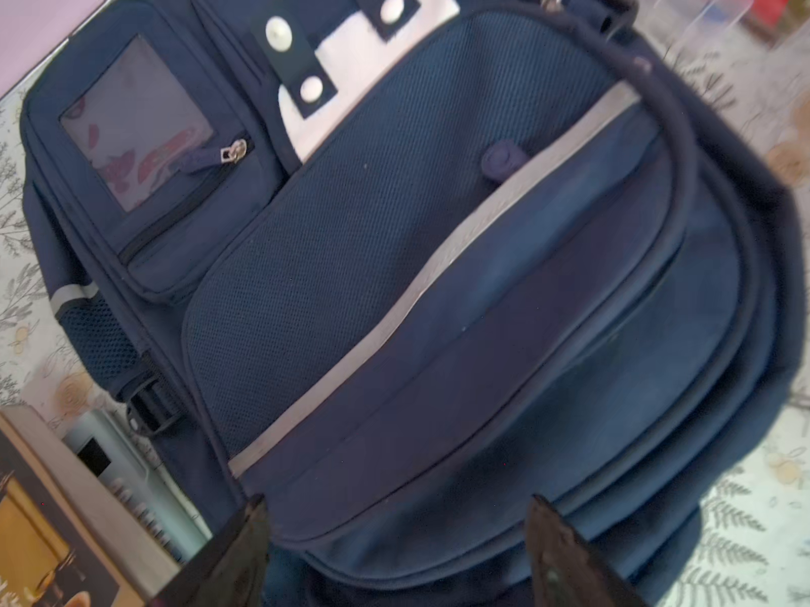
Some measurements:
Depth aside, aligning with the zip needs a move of 10 cm to the left and 8 cm up.
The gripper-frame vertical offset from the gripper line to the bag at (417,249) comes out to 4 cm up.
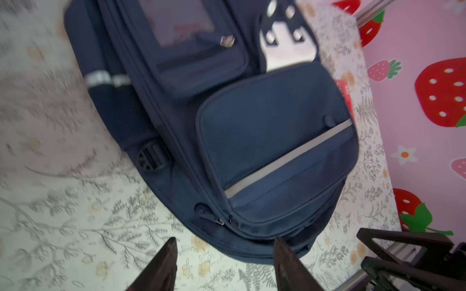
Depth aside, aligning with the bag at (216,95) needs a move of 1 cm to the left and 6 cm up.
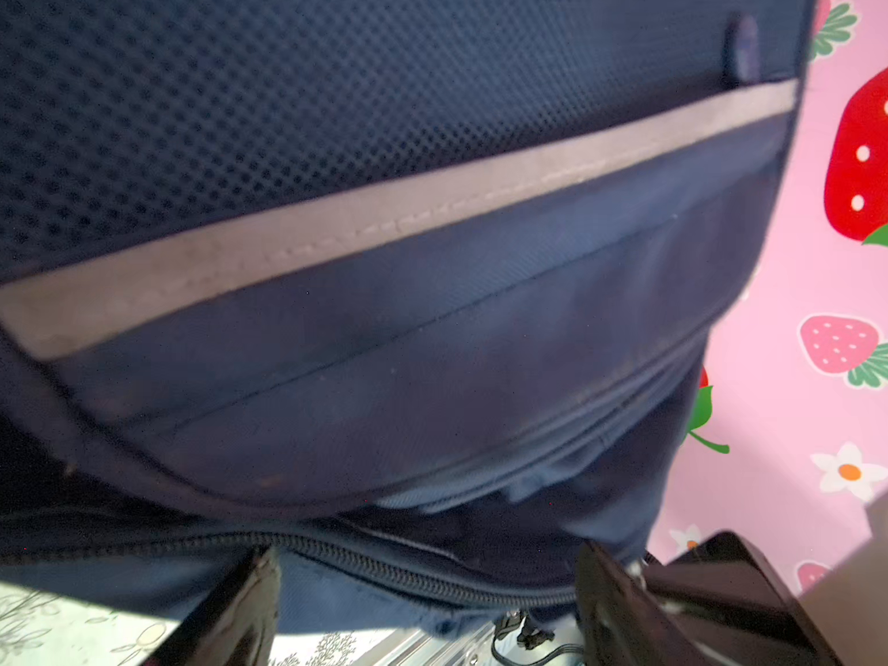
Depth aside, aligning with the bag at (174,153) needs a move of 3 cm to the left and 9 cm up.
